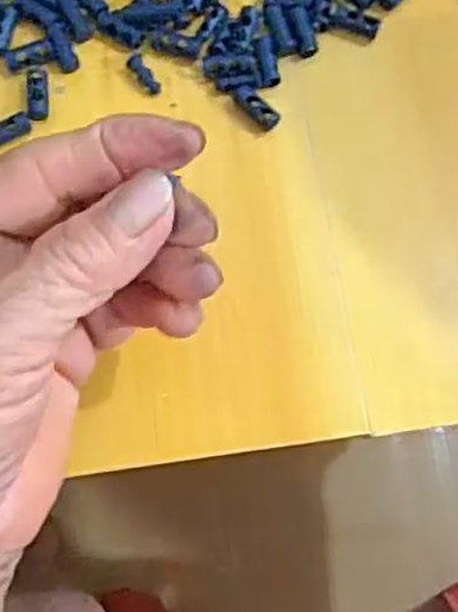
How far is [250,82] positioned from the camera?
0.264 meters

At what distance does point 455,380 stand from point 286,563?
0.496 m

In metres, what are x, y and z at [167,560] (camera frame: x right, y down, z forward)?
(-0.058, 0.235, 0.697)

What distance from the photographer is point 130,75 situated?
10.58 inches

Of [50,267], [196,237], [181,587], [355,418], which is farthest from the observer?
[181,587]

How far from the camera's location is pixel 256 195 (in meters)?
0.260

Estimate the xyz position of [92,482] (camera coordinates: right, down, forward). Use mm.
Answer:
(-128, 164, 690)

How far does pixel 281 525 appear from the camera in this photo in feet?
2.318

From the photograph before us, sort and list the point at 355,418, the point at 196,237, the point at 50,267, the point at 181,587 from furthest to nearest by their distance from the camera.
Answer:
the point at 181,587, the point at 355,418, the point at 196,237, the point at 50,267

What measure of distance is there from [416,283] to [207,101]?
0.100 metres

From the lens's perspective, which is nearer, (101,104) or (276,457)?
(101,104)

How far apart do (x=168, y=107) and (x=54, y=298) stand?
0.122 meters

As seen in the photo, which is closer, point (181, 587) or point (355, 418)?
point (355, 418)

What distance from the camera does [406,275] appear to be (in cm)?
25.6

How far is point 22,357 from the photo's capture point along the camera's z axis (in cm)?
16.6

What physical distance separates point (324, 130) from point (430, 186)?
43mm

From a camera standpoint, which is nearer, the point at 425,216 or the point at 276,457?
the point at 425,216

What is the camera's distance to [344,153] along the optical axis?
26.6 cm

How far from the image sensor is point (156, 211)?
0.586ft

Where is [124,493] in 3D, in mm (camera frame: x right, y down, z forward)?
(-99, 176, 700)

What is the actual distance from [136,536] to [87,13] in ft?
1.763

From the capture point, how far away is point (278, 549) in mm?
703

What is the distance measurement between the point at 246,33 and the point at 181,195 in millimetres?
111
